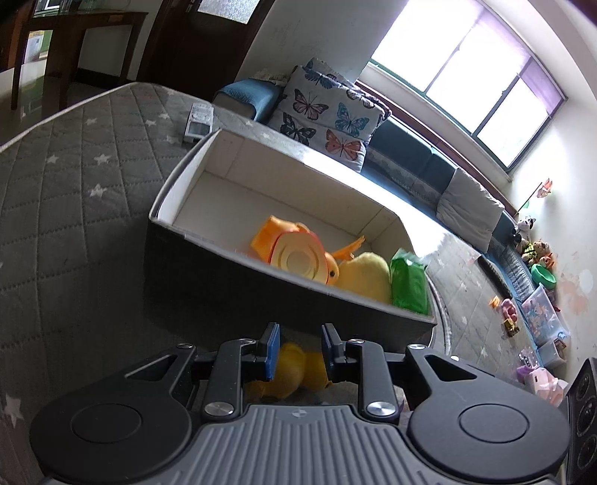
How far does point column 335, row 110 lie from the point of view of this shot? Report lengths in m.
1.43 metres
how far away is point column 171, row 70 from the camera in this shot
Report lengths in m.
1.68 metres
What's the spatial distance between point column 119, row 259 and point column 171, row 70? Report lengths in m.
2.33 metres
